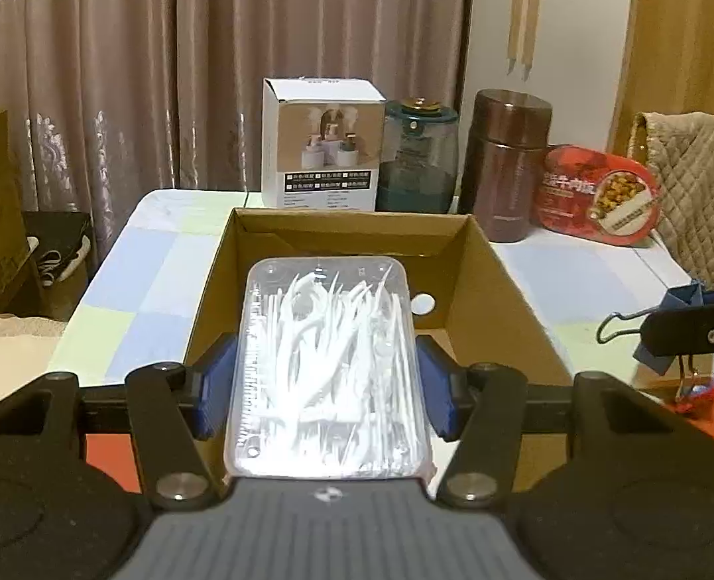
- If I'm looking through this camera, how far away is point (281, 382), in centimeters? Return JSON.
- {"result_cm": 10.8}
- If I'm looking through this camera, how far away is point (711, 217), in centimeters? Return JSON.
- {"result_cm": 77.7}
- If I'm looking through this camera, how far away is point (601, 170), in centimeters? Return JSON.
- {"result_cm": 65.9}
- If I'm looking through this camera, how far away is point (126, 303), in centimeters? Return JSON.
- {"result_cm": 48.8}
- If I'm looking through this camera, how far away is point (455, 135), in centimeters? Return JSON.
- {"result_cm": 62.7}
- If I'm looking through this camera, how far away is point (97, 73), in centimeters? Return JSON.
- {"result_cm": 119.6}
